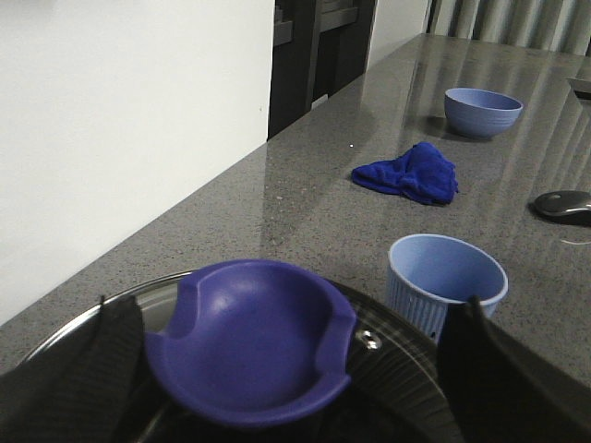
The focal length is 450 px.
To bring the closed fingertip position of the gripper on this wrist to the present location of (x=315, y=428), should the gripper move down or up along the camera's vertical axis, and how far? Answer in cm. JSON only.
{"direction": "down", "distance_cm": 3.4}

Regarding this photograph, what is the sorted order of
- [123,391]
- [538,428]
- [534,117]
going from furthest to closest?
1. [534,117]
2. [123,391]
3. [538,428]

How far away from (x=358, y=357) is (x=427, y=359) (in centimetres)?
3.0

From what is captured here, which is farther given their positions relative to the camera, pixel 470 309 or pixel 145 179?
pixel 145 179

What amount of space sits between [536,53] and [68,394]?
238.8 cm

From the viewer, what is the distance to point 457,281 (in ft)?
1.183

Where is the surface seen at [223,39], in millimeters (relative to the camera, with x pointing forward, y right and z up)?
(581, -91, 208)

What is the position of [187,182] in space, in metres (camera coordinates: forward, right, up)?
(0.591, -0.140, 0.027)

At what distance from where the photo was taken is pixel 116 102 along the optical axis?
0.431m

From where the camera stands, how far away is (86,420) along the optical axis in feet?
0.278

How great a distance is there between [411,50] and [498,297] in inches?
67.24

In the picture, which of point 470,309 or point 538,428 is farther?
point 470,309

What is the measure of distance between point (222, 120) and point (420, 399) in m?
0.514

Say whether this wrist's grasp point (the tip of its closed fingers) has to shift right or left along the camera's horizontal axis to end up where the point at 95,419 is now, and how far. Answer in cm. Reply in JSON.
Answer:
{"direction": "left", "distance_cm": 3.8}

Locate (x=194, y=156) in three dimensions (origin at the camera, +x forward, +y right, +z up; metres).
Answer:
(0.587, -0.131, 0.060)

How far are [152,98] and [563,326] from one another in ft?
1.542

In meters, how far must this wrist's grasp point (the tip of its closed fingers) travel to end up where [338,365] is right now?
0.020

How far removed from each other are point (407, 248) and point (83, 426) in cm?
30.2

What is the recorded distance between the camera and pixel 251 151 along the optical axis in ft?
2.468

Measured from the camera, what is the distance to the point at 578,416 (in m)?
0.069

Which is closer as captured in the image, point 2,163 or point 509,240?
point 2,163

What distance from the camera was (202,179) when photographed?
62.4cm

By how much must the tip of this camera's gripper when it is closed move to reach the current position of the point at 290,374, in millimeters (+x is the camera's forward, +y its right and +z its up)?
(10, -1, -14)

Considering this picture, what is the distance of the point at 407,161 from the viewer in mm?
696

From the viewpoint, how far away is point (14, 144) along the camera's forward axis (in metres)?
0.343

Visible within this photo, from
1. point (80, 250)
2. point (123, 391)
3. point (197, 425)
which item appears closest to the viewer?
point (123, 391)

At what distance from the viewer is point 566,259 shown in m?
0.551
